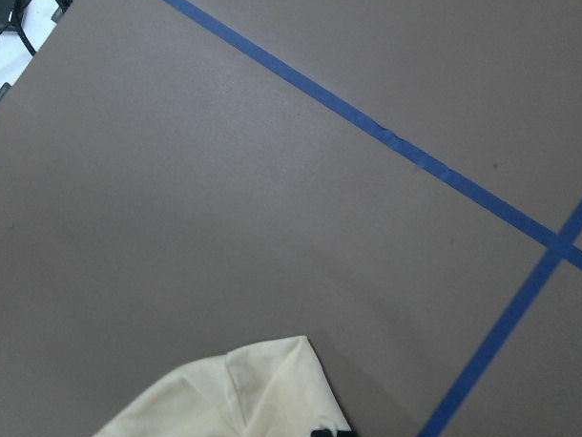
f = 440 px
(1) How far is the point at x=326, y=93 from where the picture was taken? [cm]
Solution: 30.9
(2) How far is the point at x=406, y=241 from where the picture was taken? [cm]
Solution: 28.2
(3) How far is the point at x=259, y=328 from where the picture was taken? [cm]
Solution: 29.0
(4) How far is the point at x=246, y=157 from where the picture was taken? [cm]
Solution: 31.3
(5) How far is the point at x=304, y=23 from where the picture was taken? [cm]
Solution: 32.0
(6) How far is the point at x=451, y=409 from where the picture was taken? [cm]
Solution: 26.2
